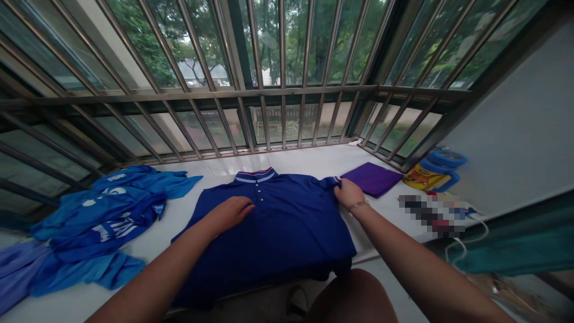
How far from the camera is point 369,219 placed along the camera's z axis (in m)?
0.359

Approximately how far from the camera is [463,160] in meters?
0.485

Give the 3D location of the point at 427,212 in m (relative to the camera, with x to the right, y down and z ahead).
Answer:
(0.508, 0.258, 0.489)

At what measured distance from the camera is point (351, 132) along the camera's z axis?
3.272 feet

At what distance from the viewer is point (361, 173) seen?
2.066 feet

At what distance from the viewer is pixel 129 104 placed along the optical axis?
0.547 m

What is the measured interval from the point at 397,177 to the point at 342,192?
14.29 inches

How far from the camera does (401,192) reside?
563 millimetres

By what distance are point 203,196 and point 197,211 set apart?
0.282 feet

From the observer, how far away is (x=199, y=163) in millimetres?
832

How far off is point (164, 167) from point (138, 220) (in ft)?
1.456

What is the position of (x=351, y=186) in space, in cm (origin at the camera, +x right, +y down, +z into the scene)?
(22.7, 12.9, 45.7)

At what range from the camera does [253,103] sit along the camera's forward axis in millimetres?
695

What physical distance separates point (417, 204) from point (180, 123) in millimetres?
1072

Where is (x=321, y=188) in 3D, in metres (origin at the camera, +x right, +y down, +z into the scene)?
(0.164, 0.177, 0.587)

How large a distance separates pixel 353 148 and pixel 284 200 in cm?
61.0

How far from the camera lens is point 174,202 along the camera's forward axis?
0.563 meters
